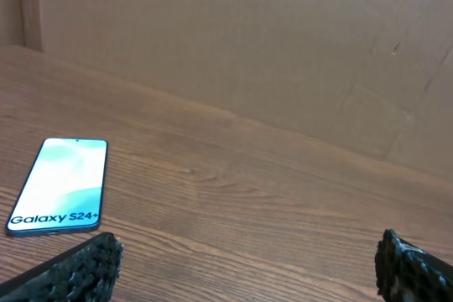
**Question:** What lateral offset separates the phone at 59,204 from the gripper's fingertips? Use a full sentence.
**Answer:** Seen from the wrist camera, the phone at 59,204 is offset from the fingertips by 19.8 cm to the left.

